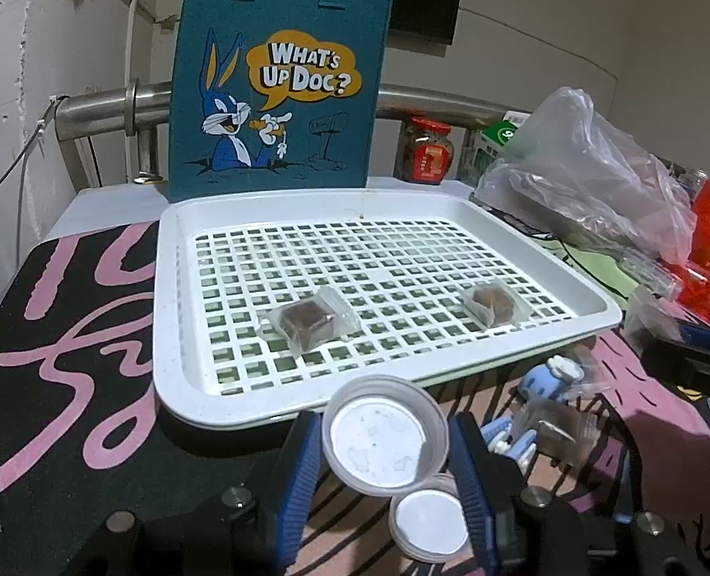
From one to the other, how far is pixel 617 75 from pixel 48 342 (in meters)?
3.19

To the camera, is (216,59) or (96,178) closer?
(216,59)

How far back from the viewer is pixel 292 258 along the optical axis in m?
0.32

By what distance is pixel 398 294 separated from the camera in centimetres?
28.8

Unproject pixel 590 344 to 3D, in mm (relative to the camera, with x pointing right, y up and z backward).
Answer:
(190, -44, -279)

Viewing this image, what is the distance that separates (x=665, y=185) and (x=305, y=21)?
1.608 feet

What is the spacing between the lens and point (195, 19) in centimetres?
35.2

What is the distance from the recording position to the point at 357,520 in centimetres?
14.8

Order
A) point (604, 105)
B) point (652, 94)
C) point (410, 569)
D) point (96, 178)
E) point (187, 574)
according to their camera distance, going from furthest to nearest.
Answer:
point (604, 105)
point (652, 94)
point (96, 178)
point (410, 569)
point (187, 574)

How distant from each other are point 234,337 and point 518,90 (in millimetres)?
2293

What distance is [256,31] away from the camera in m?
0.40

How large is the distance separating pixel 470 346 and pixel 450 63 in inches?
77.45

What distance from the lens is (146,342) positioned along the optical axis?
0.744 feet

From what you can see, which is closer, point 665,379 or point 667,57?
point 665,379

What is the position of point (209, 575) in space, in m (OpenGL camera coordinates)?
(-0.026, -0.048, -0.052)

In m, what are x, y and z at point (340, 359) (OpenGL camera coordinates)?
(-0.008, -0.039, -0.219)

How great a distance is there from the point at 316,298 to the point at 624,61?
10.152 feet

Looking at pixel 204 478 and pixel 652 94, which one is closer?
pixel 204 478

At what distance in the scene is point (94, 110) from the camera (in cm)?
42.3

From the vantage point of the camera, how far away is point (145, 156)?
50.2 cm

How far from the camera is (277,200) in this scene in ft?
1.22

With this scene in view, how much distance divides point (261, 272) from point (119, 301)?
0.371 ft

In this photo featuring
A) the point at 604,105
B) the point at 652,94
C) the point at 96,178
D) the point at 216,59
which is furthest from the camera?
the point at 604,105
